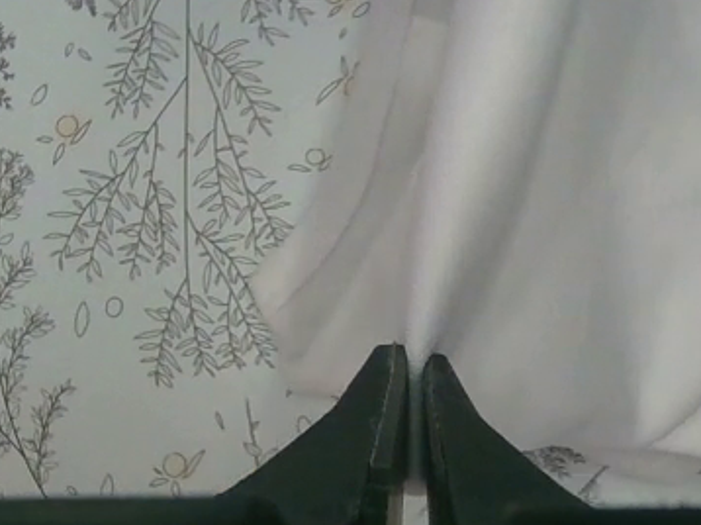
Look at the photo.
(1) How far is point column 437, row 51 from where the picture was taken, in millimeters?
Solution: Depth: 255 millimeters.
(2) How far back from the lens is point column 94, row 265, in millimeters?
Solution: 259 millimeters from the camera.
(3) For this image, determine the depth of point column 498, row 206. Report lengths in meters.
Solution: It's roughly 0.161 meters from the lens.
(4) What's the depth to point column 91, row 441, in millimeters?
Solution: Looks like 256 millimeters.
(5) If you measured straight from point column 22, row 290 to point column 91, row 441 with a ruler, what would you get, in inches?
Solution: Straight line: 2.1 inches.
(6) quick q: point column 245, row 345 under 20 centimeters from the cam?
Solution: no
